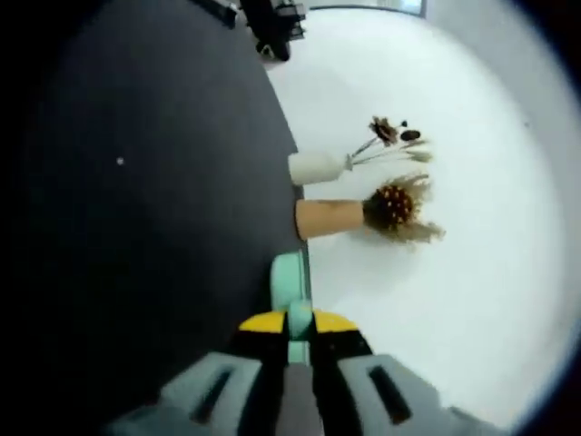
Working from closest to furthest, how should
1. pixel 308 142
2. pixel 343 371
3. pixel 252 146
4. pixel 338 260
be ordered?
pixel 343 371, pixel 252 146, pixel 338 260, pixel 308 142

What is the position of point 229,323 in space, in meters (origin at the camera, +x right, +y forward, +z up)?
(-0.045, 0.103, -0.065)

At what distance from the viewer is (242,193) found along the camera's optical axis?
0.152 metres

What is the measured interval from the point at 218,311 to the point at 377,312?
380 millimetres

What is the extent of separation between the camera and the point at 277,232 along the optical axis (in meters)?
0.233

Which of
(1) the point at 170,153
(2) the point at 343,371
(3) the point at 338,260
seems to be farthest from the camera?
(3) the point at 338,260

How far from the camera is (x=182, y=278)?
74mm

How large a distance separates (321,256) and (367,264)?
4.07 inches

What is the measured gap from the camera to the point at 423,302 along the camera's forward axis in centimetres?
34.5

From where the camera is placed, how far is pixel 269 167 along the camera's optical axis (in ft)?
0.745

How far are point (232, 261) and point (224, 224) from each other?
0.084 feet

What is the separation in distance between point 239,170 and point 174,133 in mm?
74

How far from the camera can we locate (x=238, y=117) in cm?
15.0

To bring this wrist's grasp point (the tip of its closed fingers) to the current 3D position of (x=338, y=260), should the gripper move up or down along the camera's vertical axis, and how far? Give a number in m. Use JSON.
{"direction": "down", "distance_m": 0.036}

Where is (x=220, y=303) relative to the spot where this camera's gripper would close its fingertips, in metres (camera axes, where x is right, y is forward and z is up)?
(-0.045, -0.025, 0.001)

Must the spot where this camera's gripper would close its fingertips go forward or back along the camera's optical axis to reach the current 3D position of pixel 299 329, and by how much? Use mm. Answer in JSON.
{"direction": "back", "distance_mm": 30}

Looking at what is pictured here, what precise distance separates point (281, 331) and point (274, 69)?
0.852 m

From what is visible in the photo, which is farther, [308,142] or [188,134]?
[308,142]

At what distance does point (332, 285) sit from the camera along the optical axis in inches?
15.77

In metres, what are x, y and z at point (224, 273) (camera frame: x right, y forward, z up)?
(-0.048, 0.111, -0.033)

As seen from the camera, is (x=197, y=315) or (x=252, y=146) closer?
(x=197, y=315)

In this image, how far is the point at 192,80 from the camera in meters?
0.083

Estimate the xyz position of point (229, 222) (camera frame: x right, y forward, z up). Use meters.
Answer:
(-0.049, 0.126, -0.001)

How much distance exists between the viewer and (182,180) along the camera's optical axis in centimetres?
8.2

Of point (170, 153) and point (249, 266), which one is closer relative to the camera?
point (170, 153)

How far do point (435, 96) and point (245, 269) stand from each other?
2.496 ft

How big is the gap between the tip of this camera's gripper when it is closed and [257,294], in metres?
0.045
